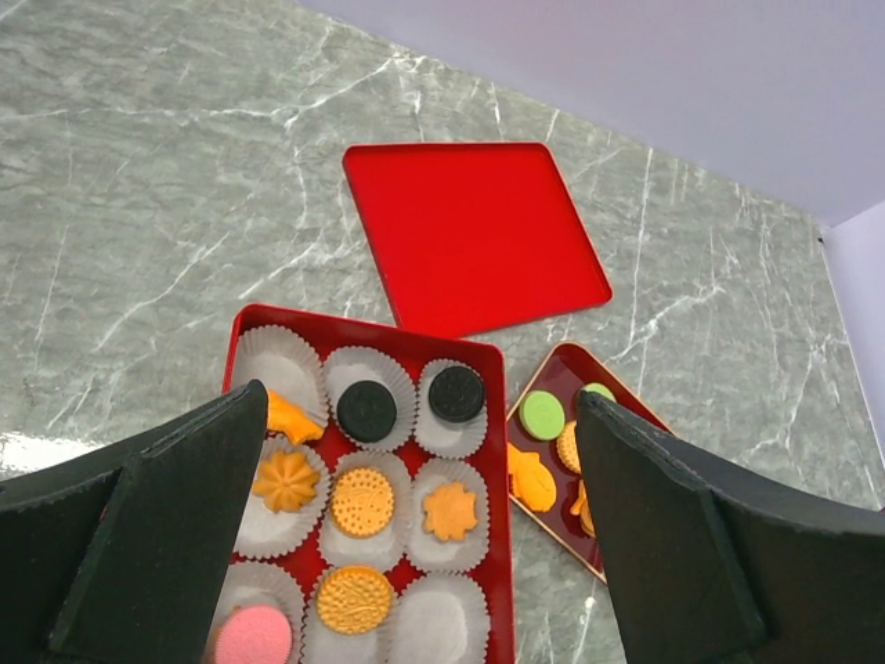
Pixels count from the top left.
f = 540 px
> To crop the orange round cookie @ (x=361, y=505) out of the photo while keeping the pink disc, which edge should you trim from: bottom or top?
Top.
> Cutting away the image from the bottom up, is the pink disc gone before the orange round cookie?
Yes.
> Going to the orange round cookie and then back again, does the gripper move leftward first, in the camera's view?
Yes.
